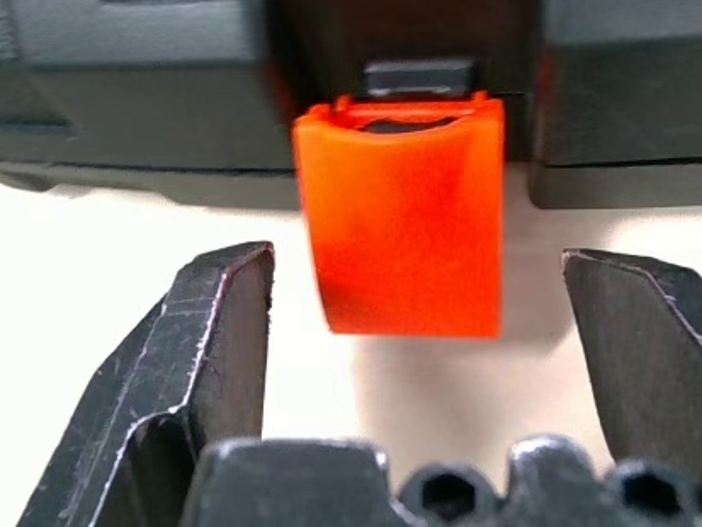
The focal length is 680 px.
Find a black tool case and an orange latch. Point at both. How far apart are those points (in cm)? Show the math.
Black tool case: pixel (690, 19), depth ~ 7.5 cm
Orange latch: pixel (400, 177), depth ~ 8.9 cm
Offset in the image plane ~ 3.6 cm
Depth offset = 8.9 - 7.5 = 1.4 cm
Total distance = sqrt(offset in the image plane**2 + depth offset**2) = sqrt(3.6**2 + 1.4**2) = 3.9 cm
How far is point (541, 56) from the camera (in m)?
0.085
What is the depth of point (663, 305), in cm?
7.6
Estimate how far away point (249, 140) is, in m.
0.104
